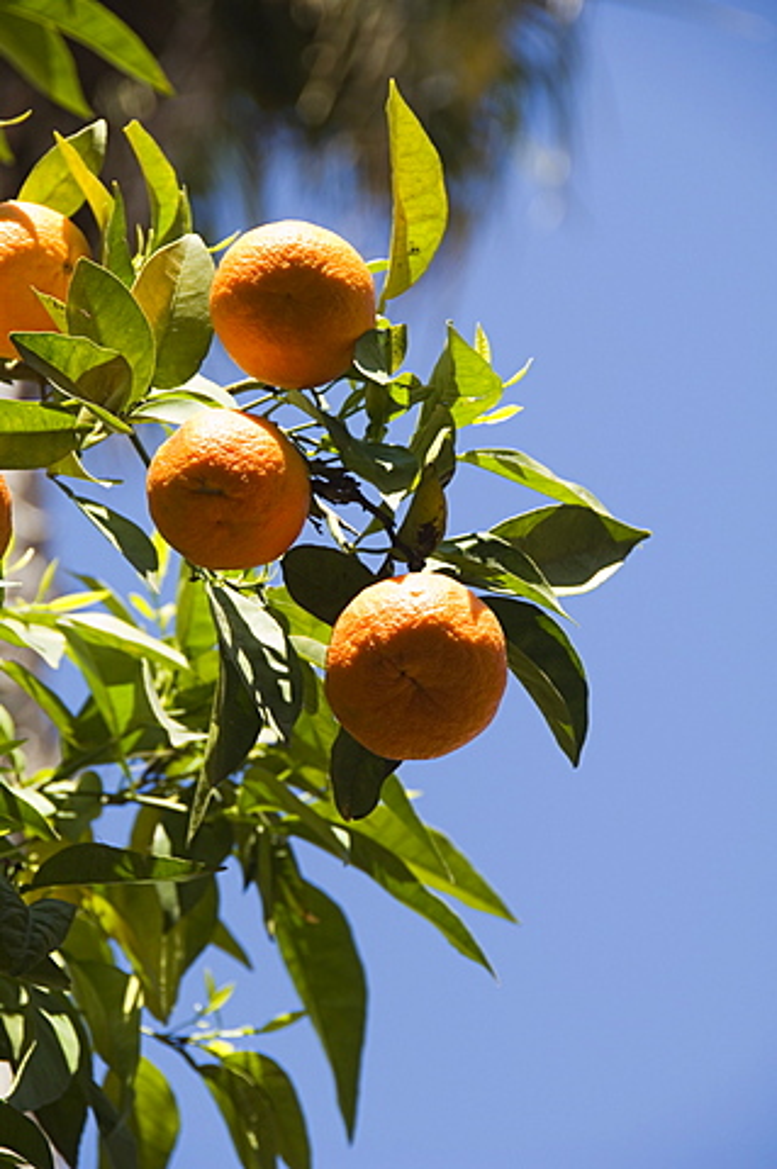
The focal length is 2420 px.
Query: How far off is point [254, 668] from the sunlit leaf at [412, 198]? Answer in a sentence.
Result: That's roughly 18.2 centimeters.
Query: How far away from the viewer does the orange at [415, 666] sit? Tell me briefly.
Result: Approximately 81.8 centimeters.
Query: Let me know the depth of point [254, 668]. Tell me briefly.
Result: Roughly 86.4 centimeters from the viewpoint.
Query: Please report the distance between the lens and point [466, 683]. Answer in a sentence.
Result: I'd say 81.9 centimeters.
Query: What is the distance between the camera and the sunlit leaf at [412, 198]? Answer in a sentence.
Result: I'd say 88.6 centimeters.
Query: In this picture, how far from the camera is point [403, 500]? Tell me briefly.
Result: Depth: 85.9 centimeters.
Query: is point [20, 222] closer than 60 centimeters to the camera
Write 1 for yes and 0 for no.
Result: 0
